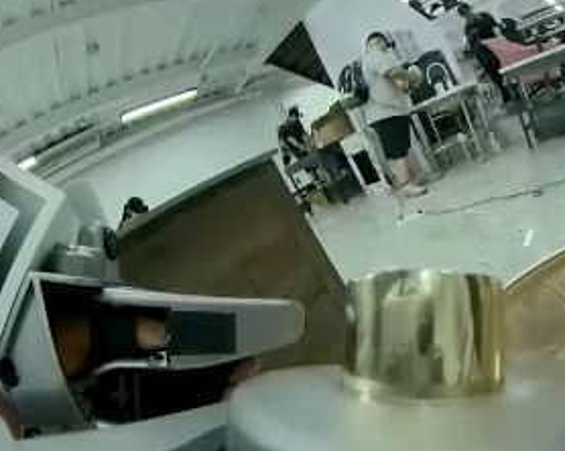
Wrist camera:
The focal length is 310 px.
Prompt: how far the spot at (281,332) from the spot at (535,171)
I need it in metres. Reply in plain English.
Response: Somewhere around 2.190 m.

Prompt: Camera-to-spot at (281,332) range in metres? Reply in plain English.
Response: It's roughly 0.158 m from the lens.

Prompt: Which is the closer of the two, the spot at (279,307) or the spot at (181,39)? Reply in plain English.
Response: The spot at (279,307).

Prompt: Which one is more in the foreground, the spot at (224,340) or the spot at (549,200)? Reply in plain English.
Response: the spot at (224,340)

